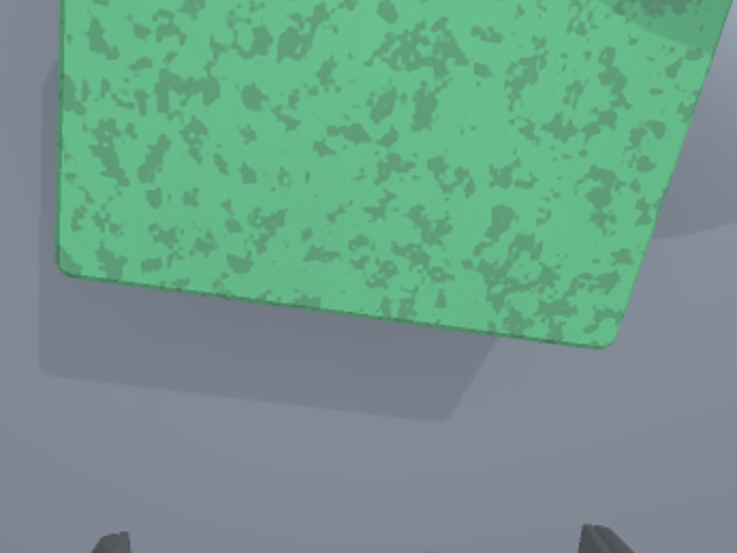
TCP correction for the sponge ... 0.000 metres to the right / 0.074 metres up
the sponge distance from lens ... 0.089 metres
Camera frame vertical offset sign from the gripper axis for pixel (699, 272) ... up
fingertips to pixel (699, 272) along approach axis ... 0.041 metres
